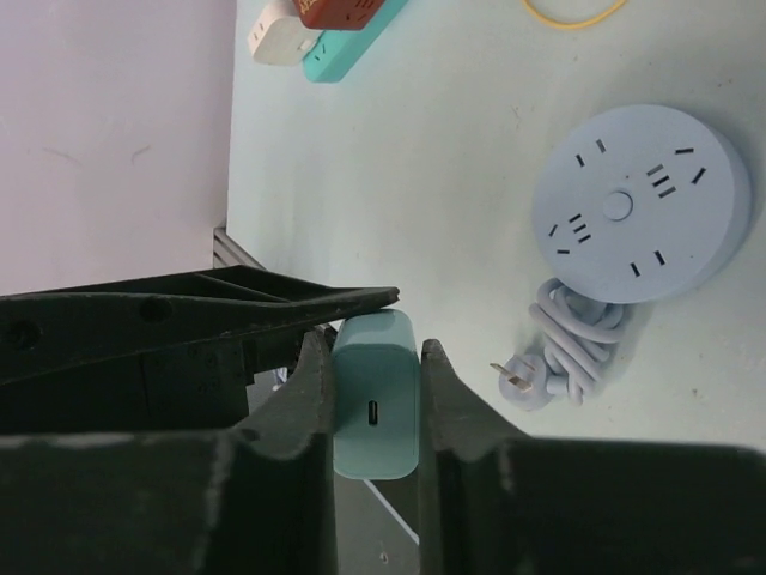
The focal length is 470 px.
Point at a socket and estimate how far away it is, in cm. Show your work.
Pixel: (644, 197)
Endpoints: (642, 106), (642, 301)
Span in the image = 301 - 106 = 195 px
Physical span: about 9.6 cm
Depth = focal length * physical span / span in the image = 470 * 9.6 / 195 = 23.1 cm
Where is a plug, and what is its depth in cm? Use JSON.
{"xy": [280, 41], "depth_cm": 40.7}
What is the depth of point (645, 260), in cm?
22.9
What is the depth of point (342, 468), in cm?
13.6
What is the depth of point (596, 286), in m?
0.248
